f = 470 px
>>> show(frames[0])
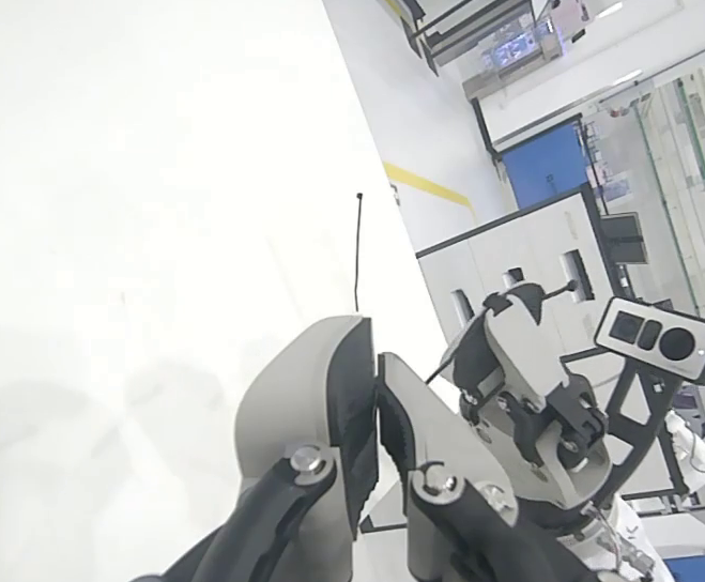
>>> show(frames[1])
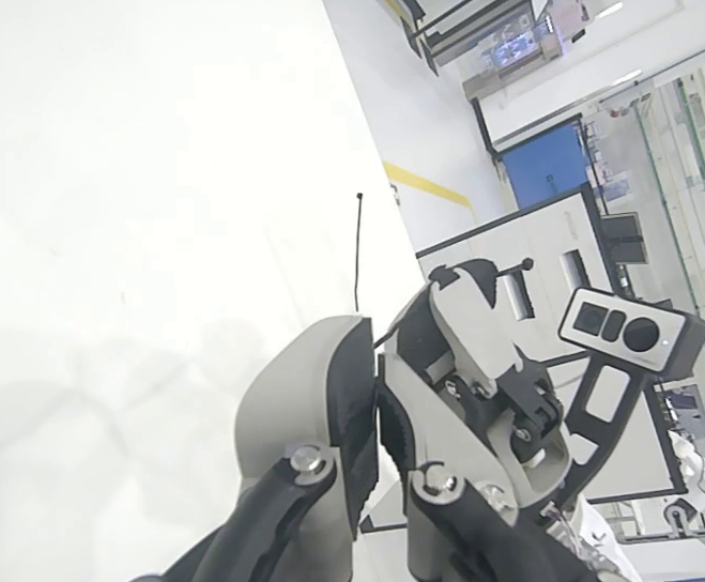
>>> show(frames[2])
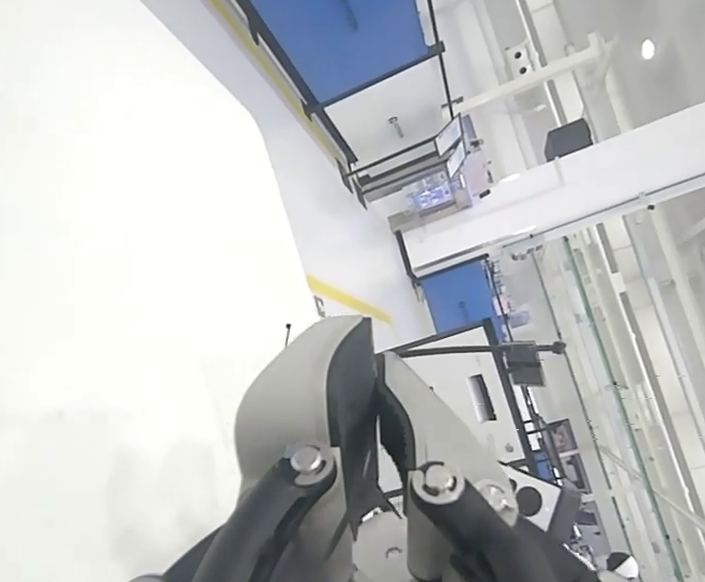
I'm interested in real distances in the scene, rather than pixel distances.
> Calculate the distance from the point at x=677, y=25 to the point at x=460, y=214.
2.147 metres
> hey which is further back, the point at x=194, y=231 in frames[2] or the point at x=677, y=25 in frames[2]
The point at x=677, y=25 in frames[2]
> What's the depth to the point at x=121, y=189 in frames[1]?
0.253 metres
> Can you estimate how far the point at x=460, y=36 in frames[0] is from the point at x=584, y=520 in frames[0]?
3.045 metres
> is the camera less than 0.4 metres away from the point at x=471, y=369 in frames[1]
Yep
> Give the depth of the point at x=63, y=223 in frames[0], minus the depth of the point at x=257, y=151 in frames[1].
-0.159 metres
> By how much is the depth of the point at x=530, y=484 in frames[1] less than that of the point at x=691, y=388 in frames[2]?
3.476 metres
